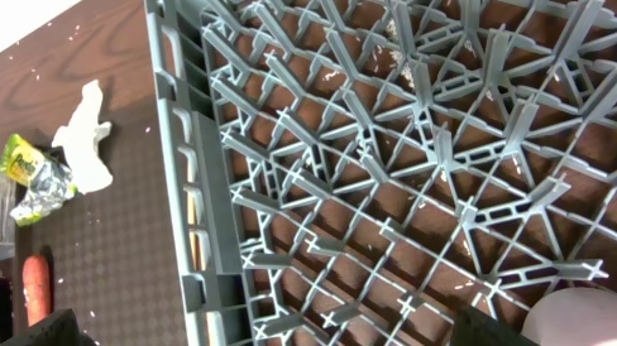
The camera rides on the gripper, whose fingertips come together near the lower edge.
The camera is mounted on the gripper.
- What forward advance puts the fingertips level with the grey rack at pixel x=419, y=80? Use a full sentence.
- The remaining forward travel before the fingers are even with the grey rack is 28.9 cm.
- Should the TCP slide left or right to align with the grey rack? Use a full sentence.
- Relative to my fingers, the grey rack is on my right.
- How much up or down, in end-effector terms, separates the jaws' aim from the grey rack? Use a full sentence.
- In the gripper frame, the vertical correction needed to align with the grey rack is 1.3 cm up.
